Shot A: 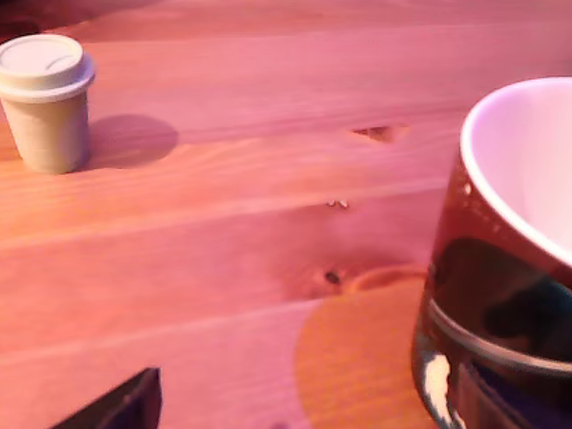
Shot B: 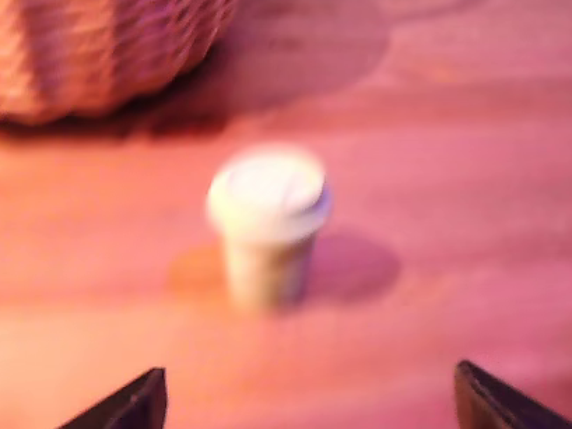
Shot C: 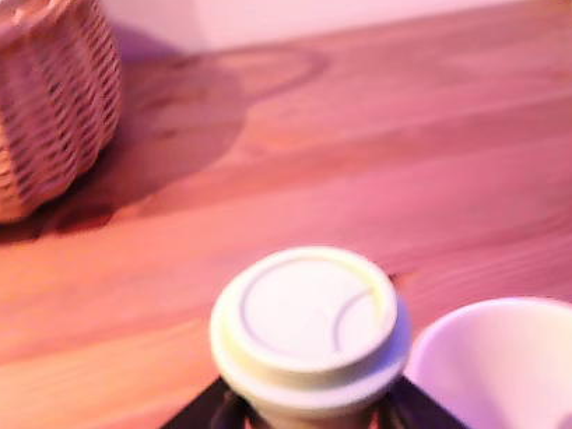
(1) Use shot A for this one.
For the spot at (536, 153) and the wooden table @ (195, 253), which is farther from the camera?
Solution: The wooden table @ (195, 253).
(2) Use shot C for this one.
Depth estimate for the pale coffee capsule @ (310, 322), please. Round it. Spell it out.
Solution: Eleven centimetres.
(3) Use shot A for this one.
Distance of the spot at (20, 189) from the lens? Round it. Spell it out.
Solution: Twenty-three centimetres.
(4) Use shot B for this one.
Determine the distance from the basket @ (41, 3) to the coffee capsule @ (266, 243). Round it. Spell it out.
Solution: Thirteen centimetres.
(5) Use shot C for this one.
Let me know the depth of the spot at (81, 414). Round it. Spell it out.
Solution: Twenty-eight centimetres.
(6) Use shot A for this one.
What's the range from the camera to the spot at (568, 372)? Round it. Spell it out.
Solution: Twelve centimetres.
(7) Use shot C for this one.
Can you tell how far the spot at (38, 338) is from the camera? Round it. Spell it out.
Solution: Thirty-two centimetres.
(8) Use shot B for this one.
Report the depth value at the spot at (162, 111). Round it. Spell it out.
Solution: Thirty centimetres.
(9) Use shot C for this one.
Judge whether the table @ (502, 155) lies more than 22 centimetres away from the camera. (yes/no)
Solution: Yes.
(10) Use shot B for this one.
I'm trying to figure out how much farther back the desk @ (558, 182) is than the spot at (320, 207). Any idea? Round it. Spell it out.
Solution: Nine centimetres.
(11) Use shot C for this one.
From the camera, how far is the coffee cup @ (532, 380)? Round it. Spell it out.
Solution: Twenty-three centimetres.
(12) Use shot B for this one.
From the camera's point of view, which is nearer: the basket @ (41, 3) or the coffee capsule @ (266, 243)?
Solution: The coffee capsule.
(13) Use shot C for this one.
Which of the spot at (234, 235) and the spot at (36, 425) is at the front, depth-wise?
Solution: The spot at (36, 425).
